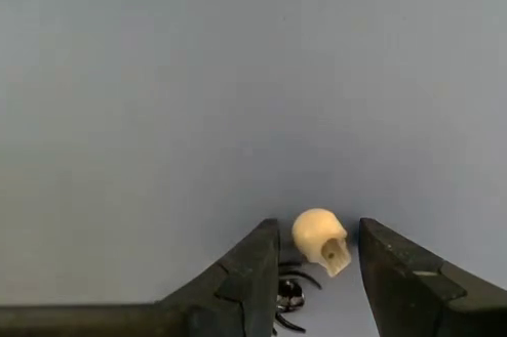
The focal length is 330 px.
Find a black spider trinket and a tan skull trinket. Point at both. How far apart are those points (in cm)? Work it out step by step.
Black spider trinket: at (290, 295), depth ≈ 11.7 cm
Tan skull trinket: at (320, 242), depth ≈ 10.1 cm
Gap across the image ≈ 2.3 cm
Depth gap = 11.7 - 10.1 = 1.6 cm
Total distance = √(gap across the image² + depth gap²) = √(2.3² + 1.6²) = 2.8 cm
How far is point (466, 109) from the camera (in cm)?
10.9
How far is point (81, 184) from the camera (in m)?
0.108
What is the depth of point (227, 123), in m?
0.107
